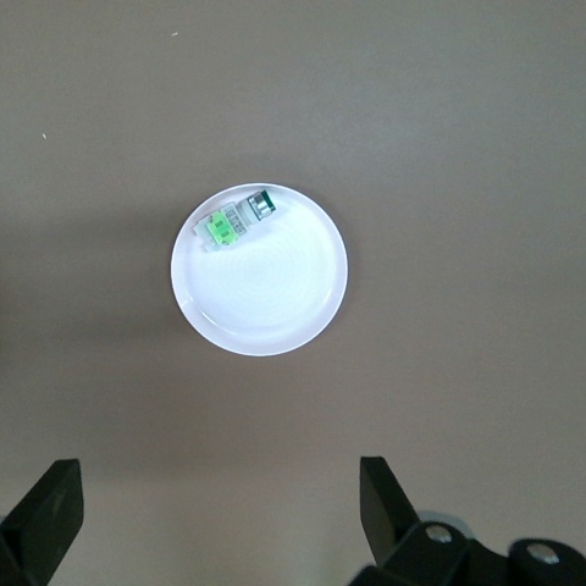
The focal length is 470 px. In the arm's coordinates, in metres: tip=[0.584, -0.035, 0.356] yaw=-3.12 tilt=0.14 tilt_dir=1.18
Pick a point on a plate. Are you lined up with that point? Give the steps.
Plate: at (261, 296)
Where the gripper would land: (257, 270)
Offset right in the picture ≈ 0.004 m
Offset up in the picture ≈ -0.028 m
Picture right, in the arm's axes = (cos(yaw), sin(yaw)) = (cos(-3.12), sin(-3.12)) = (-1.000, -0.022)
Picture up, in the arm's axes = (-sin(yaw), cos(yaw)) = (0.022, -1.000)
Move = offset right × picture right + offset up × picture up = 0.004 × (-1.000, -0.022) + (-0.028) × (0.022, -1.000) = (-0.005, 0.028) m
Goal = tip + move = (0.584, -0.035) + (-0.005, 0.028) = (0.579, -0.007) m
Length of the move = √((-0.005)² + 0.028²) = 0.028 m
Lined up (within 0.02 m)? 0.028 ≥ 0.02, so no
